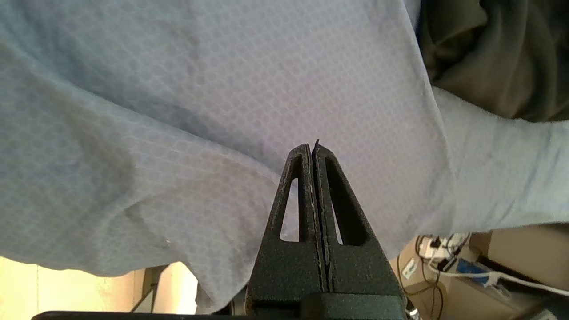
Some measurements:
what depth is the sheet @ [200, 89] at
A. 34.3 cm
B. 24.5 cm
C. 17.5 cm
C.
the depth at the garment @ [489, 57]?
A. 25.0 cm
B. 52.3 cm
A.
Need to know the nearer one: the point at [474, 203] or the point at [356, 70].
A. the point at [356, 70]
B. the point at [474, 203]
A.
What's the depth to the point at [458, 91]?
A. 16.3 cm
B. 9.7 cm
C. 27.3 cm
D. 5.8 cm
C.
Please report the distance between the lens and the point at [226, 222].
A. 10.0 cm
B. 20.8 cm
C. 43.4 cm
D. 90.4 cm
B.
